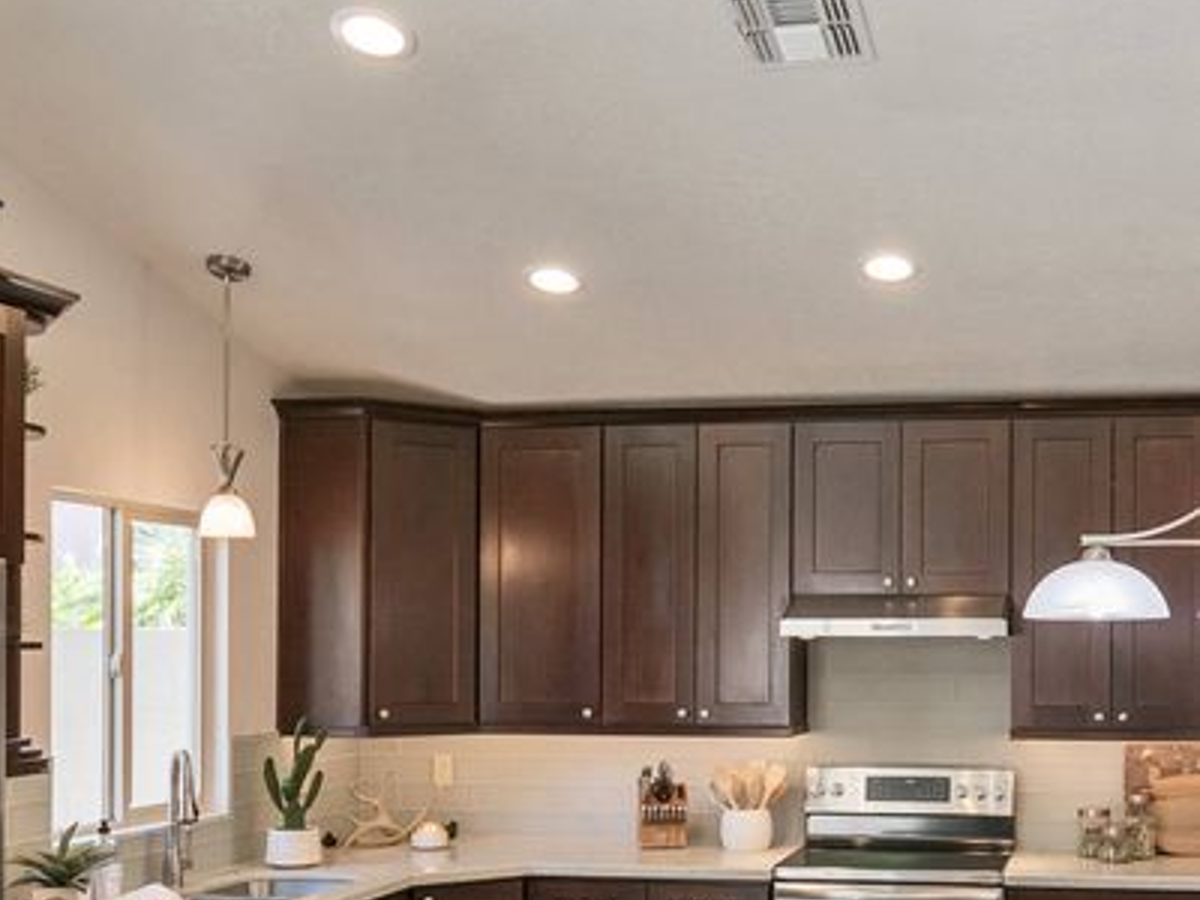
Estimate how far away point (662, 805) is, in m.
7.492
